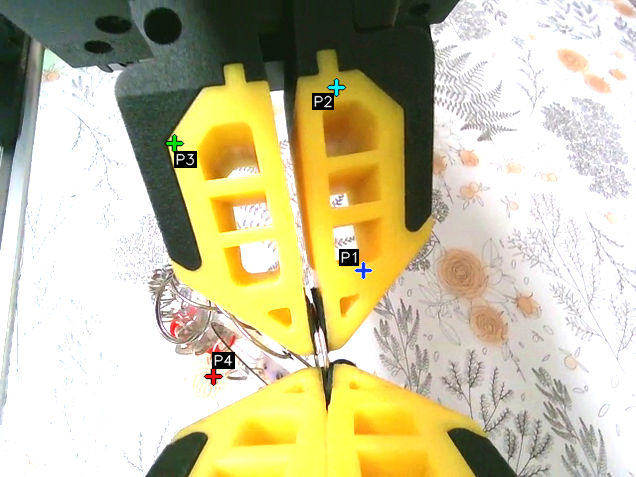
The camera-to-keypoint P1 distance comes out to 8.4 centimeters.
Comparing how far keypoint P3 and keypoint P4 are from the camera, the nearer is keypoint P3.
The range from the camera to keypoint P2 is 7.1 centimeters.
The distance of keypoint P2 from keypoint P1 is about 3.8 centimeters.
